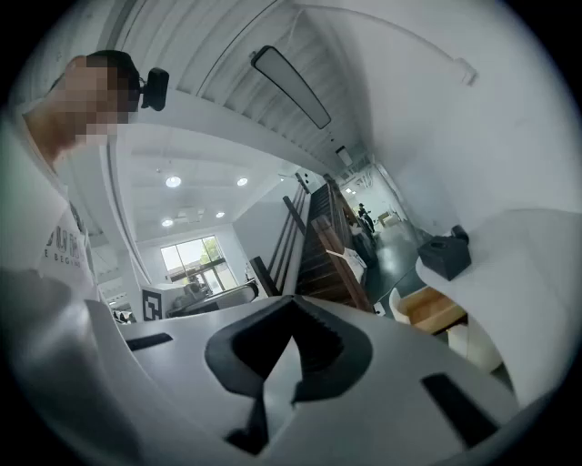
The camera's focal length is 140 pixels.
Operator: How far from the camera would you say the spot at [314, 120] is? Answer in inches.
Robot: That's 51.3 inches.
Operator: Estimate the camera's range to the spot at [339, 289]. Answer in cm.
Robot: I'd estimate 190.4 centimetres.
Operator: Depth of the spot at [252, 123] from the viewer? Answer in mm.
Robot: It's roughly 1311 millimetres from the lens.
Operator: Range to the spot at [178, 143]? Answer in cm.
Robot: The spot at [178, 143] sits about 286.3 centimetres away.
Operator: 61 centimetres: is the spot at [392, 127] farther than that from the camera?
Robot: Yes.
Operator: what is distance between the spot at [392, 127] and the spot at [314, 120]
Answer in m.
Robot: 0.880 metres
